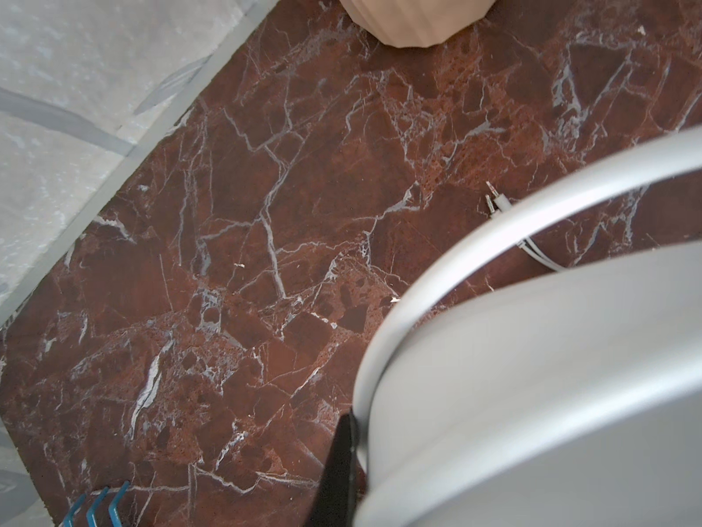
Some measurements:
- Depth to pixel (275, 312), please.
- 29.4 cm.
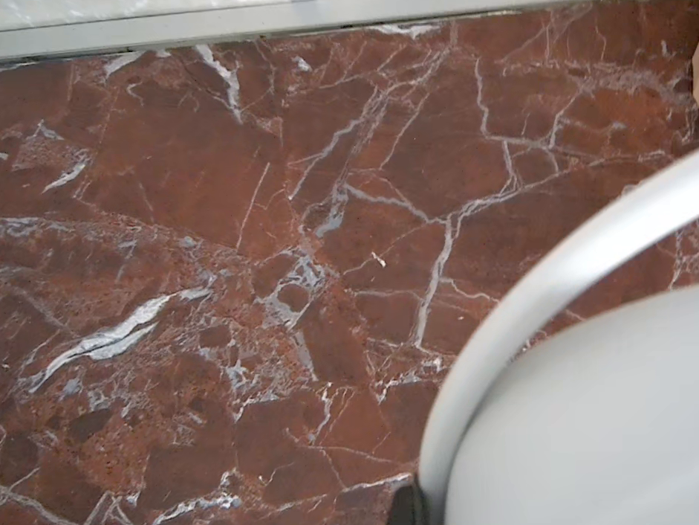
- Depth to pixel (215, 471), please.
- 33.1 cm.
